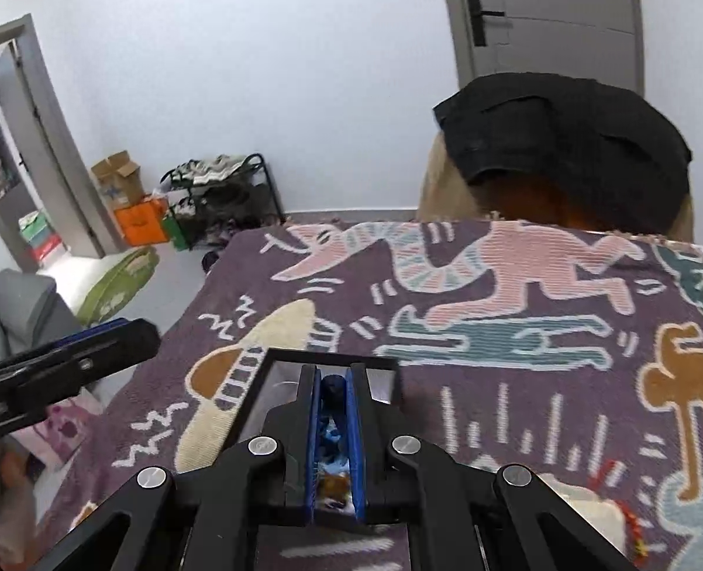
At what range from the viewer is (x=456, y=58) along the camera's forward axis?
1254 mm

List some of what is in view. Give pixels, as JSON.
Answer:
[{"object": "blue bead bracelet", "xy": [332, 432]}]

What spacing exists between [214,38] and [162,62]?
15.05 inches

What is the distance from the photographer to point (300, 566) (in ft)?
0.621

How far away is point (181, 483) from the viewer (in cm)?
6.4

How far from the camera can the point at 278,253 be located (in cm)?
47.7

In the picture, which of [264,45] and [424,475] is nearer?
[424,475]

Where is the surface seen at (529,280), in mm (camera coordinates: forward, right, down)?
(362, 196, -6)

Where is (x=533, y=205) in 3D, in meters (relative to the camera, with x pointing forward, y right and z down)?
(0.570, 0.323, -0.140)

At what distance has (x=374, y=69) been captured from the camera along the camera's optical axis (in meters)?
1.387

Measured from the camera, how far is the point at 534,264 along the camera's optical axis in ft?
1.219

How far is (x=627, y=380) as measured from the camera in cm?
24.2

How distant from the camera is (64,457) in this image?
0.976 meters

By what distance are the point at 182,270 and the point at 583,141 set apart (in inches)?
80.38

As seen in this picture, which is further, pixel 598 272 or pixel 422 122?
pixel 422 122

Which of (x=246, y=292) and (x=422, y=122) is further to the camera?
(x=422, y=122)

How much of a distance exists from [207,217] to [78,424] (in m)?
1.302

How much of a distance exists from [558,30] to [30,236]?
413.5cm
